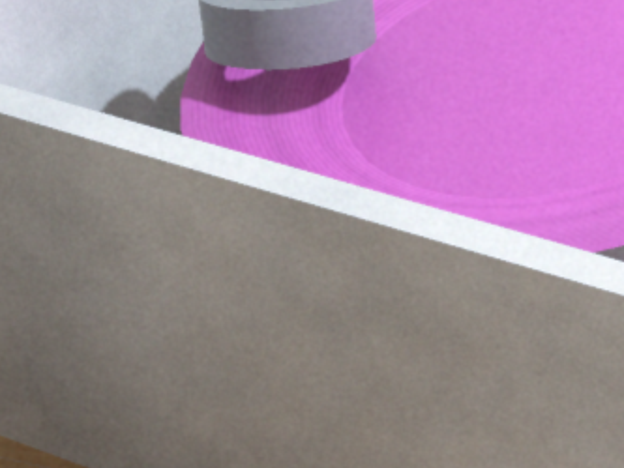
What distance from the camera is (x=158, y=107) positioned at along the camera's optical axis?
0.591m

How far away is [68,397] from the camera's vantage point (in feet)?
1.570

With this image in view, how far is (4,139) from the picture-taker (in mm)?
433

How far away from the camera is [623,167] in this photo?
45.9cm

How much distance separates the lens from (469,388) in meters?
0.399

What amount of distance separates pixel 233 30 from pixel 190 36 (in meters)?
0.100

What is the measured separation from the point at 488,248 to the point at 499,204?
3.22 inches

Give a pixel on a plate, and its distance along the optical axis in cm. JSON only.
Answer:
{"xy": [583, 47], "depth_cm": 51.2}

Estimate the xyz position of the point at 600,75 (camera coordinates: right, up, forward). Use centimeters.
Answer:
(9.0, 5.0, 49.7)

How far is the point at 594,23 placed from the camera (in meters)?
0.521

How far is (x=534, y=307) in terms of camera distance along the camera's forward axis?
375mm

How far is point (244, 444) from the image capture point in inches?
17.79

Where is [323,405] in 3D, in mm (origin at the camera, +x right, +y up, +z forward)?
(3, -45, 428)
